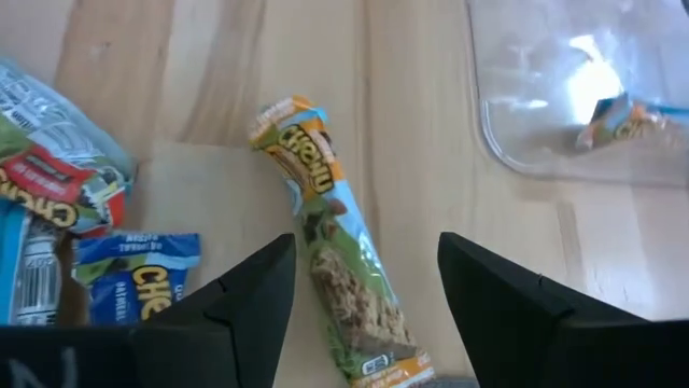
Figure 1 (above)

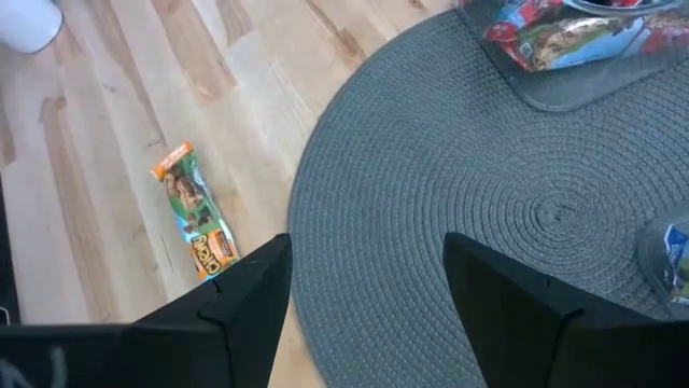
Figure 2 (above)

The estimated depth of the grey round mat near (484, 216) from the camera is 9.3 inches.
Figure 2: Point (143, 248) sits 11.7 inches from the camera.
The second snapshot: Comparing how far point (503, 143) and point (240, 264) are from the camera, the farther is point (503, 143).
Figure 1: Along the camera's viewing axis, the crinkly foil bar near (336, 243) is 5.4 inches out.
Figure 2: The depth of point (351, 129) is 11.1 inches.
